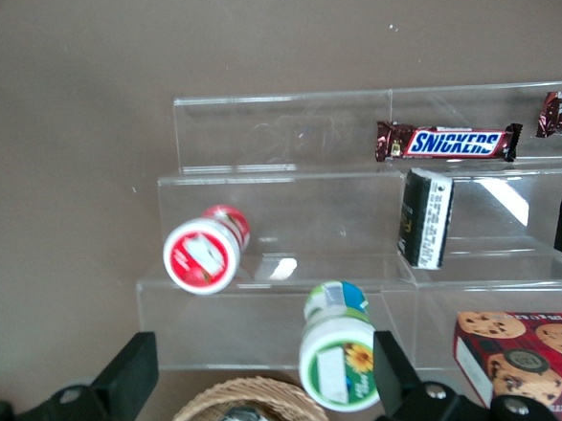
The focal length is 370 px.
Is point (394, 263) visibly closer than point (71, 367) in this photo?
Yes

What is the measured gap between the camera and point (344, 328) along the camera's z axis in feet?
0.710

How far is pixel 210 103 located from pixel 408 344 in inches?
12.60

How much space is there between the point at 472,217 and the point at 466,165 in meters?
0.056

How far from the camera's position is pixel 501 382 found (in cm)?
22.0

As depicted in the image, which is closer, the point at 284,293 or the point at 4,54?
the point at 284,293

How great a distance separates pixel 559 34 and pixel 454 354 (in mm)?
350

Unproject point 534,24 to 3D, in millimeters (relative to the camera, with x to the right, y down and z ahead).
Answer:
(268, -197, 378)

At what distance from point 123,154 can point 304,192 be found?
0.233m

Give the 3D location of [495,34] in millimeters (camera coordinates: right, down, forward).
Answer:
(228, -187, 383)

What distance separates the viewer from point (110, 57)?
41.8 cm

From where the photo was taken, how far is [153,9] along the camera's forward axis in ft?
1.327

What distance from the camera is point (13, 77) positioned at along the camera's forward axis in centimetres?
43.1

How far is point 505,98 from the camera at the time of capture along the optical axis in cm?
39.3

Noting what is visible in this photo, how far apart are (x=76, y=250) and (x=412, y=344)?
40.6 cm

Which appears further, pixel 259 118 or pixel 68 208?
pixel 68 208

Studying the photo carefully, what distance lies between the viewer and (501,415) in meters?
0.087

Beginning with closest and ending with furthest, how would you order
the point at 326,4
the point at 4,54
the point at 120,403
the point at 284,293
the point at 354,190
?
the point at 120,403, the point at 284,293, the point at 354,190, the point at 326,4, the point at 4,54

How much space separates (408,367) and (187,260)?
0.648 ft

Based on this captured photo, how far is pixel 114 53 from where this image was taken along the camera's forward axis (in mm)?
417

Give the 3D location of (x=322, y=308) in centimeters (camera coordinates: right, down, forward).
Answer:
(2.9, 6.9, 25.8)

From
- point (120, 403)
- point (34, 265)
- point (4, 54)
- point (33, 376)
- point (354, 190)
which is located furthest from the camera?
point (33, 376)

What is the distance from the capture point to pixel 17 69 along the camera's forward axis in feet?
1.406
